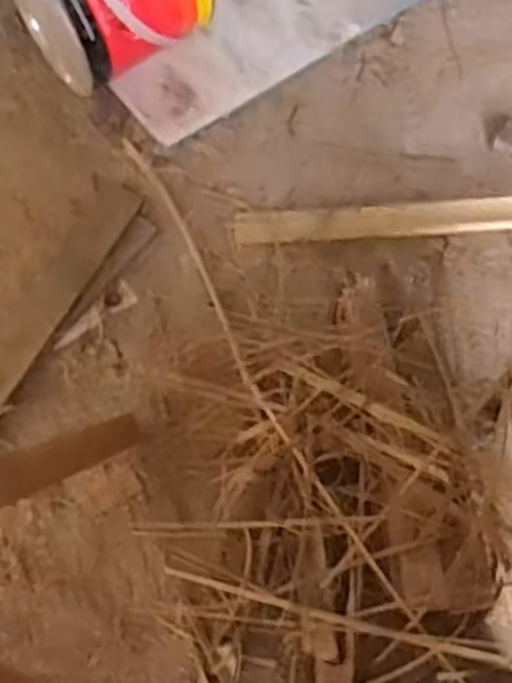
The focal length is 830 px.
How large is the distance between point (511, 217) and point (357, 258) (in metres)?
0.164

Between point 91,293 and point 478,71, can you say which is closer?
point 91,293

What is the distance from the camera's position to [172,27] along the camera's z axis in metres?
0.889

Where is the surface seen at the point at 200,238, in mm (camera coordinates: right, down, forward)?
(-59, -106, 890)

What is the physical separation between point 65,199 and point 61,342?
0.171 m

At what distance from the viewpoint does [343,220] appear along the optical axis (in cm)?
89.1

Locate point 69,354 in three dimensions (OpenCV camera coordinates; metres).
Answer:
(-0.186, 0.014, 0.829)

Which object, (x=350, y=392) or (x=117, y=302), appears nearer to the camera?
(x=350, y=392)

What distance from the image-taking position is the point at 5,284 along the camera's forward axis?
0.861 m

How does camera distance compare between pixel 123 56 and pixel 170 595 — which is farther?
pixel 123 56

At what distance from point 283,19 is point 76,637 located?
71.8 centimetres

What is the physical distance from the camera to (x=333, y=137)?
3.110 feet

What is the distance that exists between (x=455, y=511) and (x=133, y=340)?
0.360 meters

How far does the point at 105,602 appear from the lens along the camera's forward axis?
745mm

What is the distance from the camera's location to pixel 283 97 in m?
0.965

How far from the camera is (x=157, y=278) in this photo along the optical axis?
2.852 feet

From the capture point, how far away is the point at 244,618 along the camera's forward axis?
72.8 cm

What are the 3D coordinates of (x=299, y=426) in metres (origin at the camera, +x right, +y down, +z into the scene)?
(0.038, 0.075, 0.728)

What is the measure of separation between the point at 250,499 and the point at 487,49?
0.613m

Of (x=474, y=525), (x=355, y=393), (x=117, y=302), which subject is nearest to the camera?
(x=474, y=525)

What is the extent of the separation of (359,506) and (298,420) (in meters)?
0.095

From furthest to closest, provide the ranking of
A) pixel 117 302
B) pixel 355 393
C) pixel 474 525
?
pixel 117 302 → pixel 355 393 → pixel 474 525

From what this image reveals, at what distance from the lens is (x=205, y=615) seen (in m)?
0.732
